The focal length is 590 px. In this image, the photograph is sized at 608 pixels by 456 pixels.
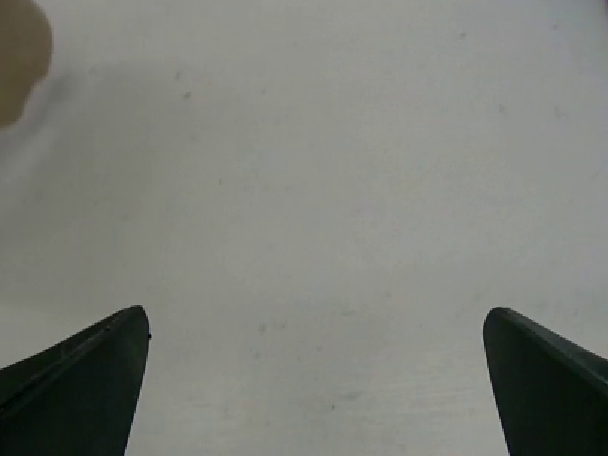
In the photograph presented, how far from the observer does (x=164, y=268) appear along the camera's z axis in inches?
18.28

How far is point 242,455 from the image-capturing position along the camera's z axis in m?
0.391

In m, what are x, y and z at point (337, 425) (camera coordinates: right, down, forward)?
(0.022, 0.132, 0.387)

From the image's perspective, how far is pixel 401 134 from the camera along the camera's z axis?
47.2cm

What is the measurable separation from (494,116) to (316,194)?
15.3 centimetres

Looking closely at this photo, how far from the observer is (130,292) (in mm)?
461

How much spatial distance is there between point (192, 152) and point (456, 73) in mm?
231

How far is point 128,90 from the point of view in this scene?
0.550 meters

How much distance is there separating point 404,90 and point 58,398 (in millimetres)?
434

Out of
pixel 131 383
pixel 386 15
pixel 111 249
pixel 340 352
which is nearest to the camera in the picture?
pixel 131 383

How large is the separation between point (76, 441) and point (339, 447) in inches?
11.85

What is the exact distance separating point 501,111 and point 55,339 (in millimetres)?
393

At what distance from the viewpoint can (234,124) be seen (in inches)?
20.07

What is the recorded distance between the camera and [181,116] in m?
0.524

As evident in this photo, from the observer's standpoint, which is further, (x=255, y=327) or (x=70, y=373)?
(x=255, y=327)

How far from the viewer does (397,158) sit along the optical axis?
0.464m

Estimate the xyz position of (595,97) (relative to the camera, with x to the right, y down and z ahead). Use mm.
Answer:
(226, -101, 451)

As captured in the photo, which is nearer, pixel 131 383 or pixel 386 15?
pixel 131 383

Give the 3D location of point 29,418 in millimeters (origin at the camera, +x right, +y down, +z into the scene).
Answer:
(-42, 29, 90)

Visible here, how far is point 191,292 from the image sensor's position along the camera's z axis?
450 millimetres

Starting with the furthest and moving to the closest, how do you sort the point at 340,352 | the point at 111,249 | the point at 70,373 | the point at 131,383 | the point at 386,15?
1. the point at 386,15
2. the point at 111,249
3. the point at 340,352
4. the point at 131,383
5. the point at 70,373

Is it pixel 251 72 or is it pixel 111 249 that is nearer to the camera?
pixel 111 249

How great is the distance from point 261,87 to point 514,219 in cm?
24.4
